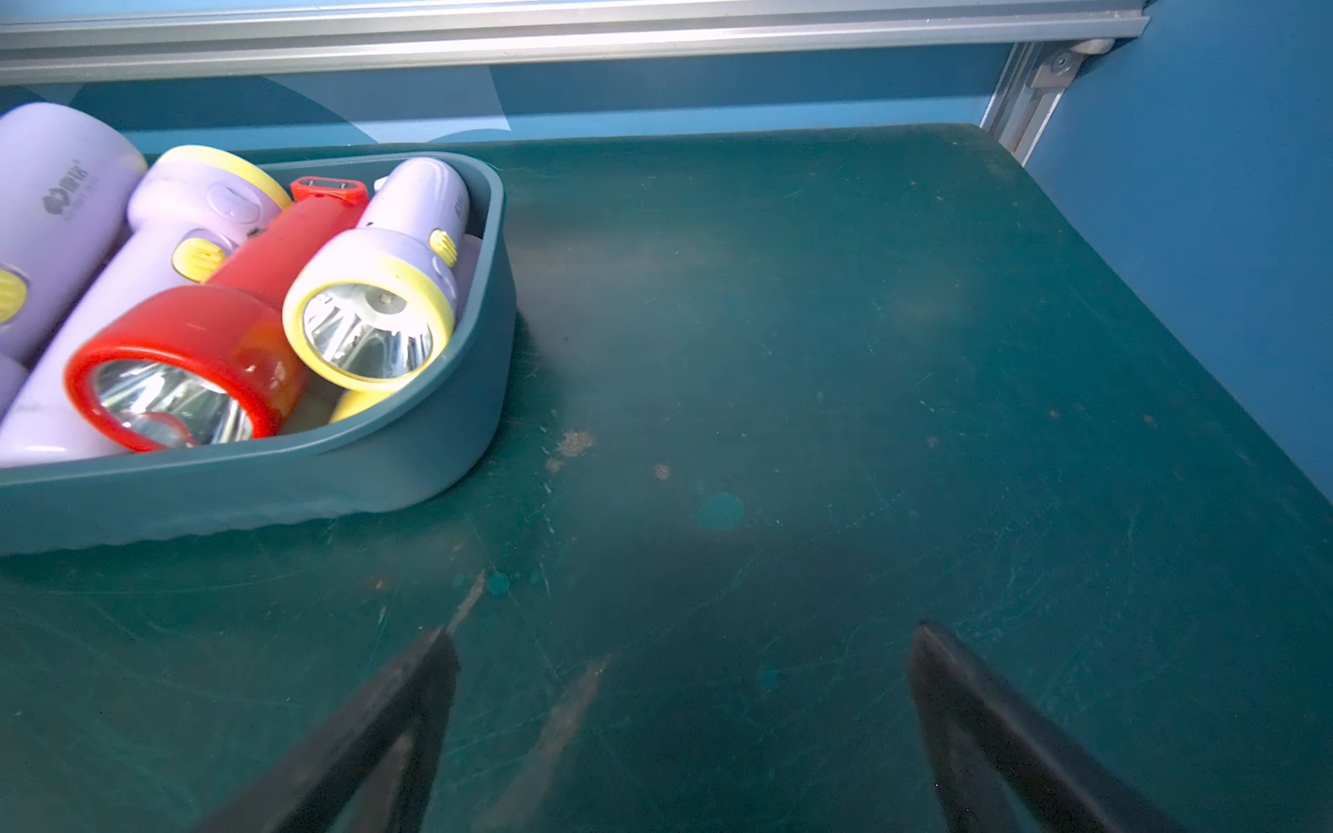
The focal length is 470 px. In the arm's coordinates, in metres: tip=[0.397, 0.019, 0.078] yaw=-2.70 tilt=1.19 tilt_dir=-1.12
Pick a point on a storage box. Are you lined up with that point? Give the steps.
Storage box: pixel (433, 462)
Going straight down, the gripper lands at: (670, 732)
Offset right in the image ≈ -0.088 m
Offset up in the image ≈ 0.074 m
Image right, in the arm's axes = (cos(yaw), sin(yaw)) = (cos(-2.70), sin(-2.70)) = (-0.904, -0.427)
Image up, in the arm's axes = (-sin(yaw), cos(yaw)) = (0.427, -0.904)
Move = offset right * image right + offset up * image up = -0.088 * (-0.904, -0.427) + 0.074 * (0.427, -0.904) = (0.111, -0.029) m
Target = tip + move = (0.397, 0.019) + (0.111, -0.029) = (0.508, -0.010) m
Length of the move = sqrt(0.111^2 + (-0.029)^2) = 0.115 m
Lined up (within 0.02 m)? 0.115 >= 0.02, so no
